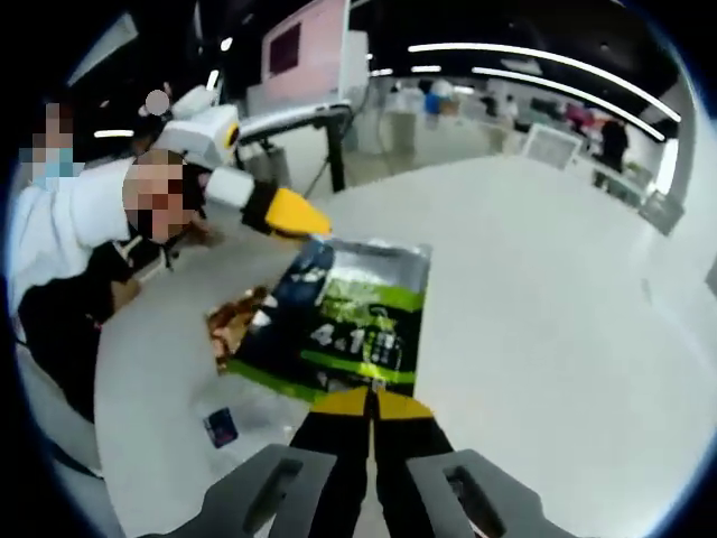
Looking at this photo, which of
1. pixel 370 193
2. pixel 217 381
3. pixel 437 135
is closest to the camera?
pixel 217 381

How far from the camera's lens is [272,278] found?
197 millimetres

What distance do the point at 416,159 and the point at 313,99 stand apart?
254.2 centimetres

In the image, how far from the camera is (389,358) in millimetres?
135

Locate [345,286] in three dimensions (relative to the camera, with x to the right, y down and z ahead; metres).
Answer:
(-0.020, 0.004, 0.179)

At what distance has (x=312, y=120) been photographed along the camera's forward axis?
0.292m

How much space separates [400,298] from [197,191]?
173 millimetres

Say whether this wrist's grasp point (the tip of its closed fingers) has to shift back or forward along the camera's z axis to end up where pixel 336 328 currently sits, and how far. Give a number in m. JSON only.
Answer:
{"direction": "forward", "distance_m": 0.024}

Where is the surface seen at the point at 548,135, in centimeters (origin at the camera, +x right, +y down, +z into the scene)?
(103.3, -85.8, 91.6)

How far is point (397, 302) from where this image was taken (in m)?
0.166

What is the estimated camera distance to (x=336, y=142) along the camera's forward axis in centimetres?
48.7

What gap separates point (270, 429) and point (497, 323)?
162 millimetres

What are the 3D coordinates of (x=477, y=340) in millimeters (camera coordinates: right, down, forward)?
(69, 39, 144)

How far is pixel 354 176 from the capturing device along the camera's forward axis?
7.602 feet

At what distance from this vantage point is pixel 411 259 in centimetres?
19.9

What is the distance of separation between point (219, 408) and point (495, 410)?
0.164 meters

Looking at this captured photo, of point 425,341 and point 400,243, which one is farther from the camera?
point 400,243

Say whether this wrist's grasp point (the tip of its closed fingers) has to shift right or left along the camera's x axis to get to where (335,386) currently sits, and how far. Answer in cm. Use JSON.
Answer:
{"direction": "left", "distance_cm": 3.2}

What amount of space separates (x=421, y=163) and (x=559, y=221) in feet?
8.354

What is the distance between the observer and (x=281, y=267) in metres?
0.207

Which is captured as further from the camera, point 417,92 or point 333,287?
point 417,92

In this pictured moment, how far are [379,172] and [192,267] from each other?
249.6cm

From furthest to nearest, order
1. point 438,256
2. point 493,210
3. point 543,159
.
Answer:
point 543,159, point 493,210, point 438,256

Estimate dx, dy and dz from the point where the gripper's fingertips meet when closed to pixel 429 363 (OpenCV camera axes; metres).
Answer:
(0.023, -0.006, 0.006)

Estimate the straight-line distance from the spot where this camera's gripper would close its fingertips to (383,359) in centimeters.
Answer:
1.2

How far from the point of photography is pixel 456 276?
7.49 inches

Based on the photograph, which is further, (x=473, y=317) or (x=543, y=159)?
(x=543, y=159)
